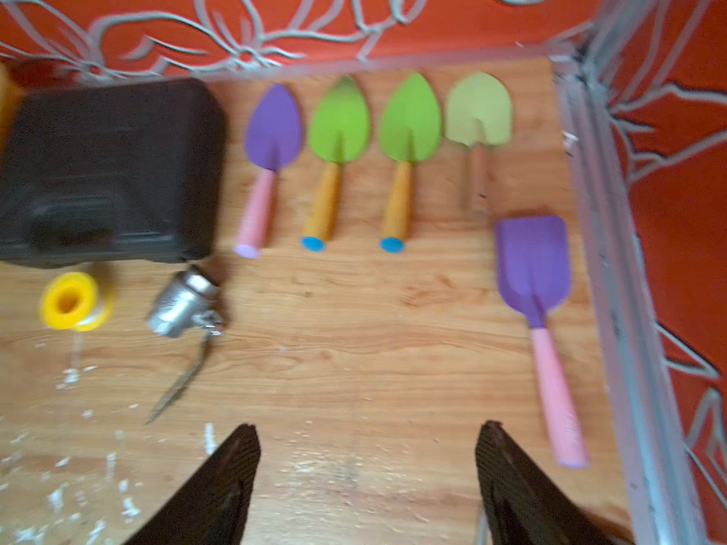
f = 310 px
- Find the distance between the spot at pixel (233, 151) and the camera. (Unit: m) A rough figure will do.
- 0.39 meters
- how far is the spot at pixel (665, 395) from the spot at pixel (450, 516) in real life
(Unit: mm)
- 240 millimeters
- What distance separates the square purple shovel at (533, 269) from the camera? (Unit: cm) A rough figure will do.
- 30 centimeters
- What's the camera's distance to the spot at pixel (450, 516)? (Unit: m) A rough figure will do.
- 0.27 meters
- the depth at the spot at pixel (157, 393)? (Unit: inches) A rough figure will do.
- 13 inches
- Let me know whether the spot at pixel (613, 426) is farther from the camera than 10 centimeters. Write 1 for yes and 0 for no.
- 1
